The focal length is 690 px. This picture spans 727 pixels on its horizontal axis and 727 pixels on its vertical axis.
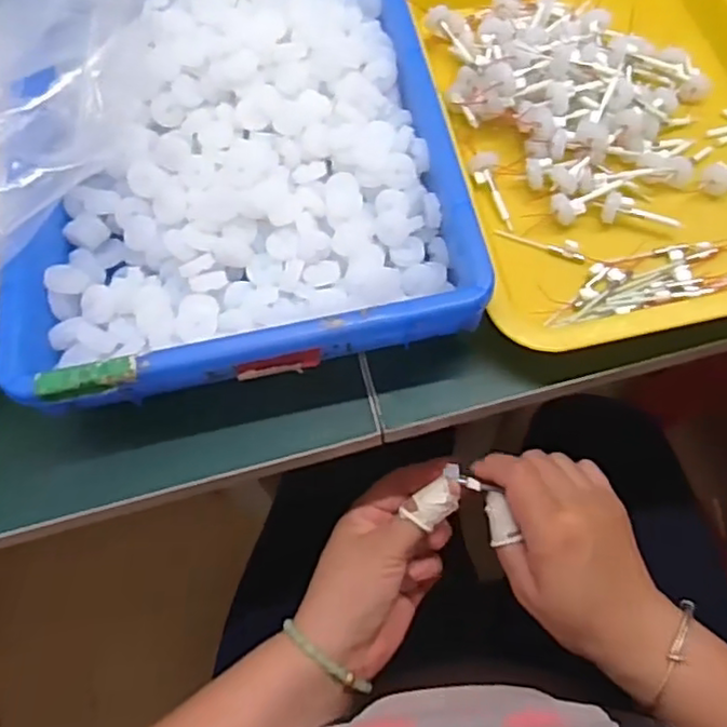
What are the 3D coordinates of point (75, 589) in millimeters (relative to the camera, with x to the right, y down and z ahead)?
(-384, 300, 1039)

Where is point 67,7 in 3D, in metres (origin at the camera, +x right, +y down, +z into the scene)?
(-0.184, -0.227, 0.444)

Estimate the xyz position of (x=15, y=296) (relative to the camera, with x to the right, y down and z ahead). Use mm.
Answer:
(-171, -36, 371)

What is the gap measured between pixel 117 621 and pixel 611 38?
3.123ft

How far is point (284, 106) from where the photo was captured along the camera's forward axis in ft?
1.404

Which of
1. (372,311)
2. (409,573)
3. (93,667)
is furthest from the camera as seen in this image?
(93,667)

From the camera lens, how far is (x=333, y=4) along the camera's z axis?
18.22 inches

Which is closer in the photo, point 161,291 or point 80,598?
point 161,291

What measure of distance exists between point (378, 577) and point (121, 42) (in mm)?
362

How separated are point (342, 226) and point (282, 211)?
0.125 feet

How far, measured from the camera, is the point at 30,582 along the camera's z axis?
3.460 feet

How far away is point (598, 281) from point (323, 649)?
0.868 feet

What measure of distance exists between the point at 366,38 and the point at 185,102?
0.408 ft

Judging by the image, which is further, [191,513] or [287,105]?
[191,513]

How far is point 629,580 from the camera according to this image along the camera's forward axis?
393mm

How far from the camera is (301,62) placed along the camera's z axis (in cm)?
43.5

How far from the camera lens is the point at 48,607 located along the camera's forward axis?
1047mm

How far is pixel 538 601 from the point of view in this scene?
15.74 inches

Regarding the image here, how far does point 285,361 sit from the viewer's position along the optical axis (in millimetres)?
398

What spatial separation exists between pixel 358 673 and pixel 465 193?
0.278 meters

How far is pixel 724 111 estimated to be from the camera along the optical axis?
463mm

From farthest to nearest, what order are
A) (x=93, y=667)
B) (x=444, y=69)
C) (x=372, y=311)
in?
(x=93, y=667), (x=444, y=69), (x=372, y=311)
